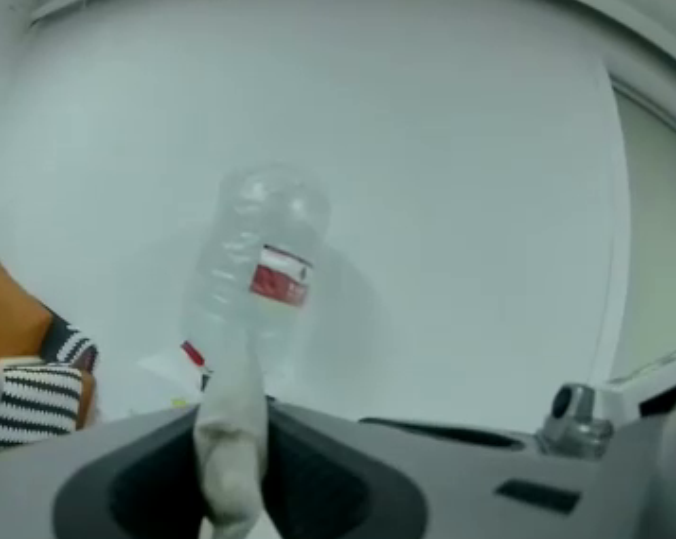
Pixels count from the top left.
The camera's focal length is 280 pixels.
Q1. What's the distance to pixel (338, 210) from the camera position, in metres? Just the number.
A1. 0.861

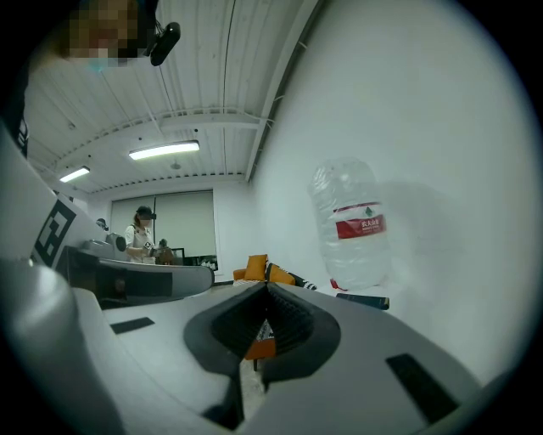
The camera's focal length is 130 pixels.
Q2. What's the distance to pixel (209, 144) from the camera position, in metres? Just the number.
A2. 2.027

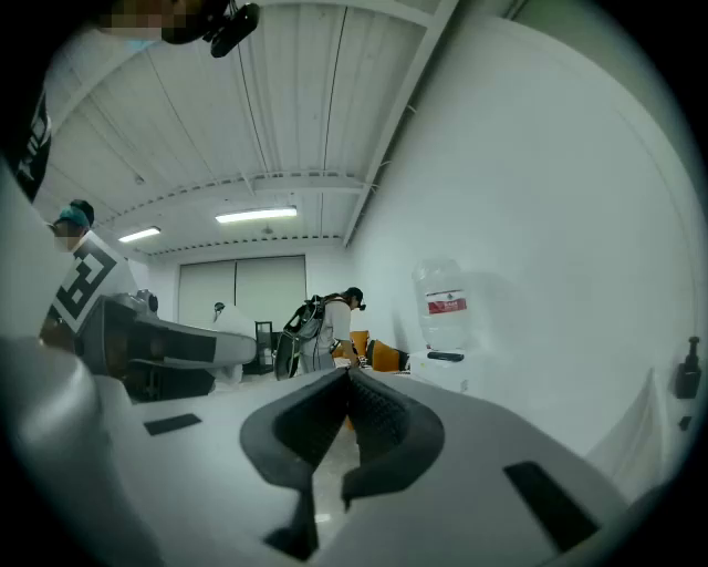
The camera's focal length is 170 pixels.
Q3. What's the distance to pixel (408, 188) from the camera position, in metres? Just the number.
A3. 1.355

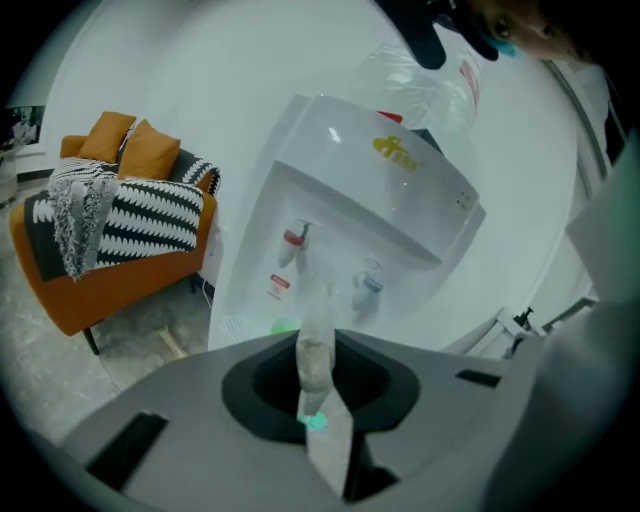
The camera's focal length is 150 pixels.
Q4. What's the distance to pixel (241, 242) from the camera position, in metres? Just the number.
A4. 0.200

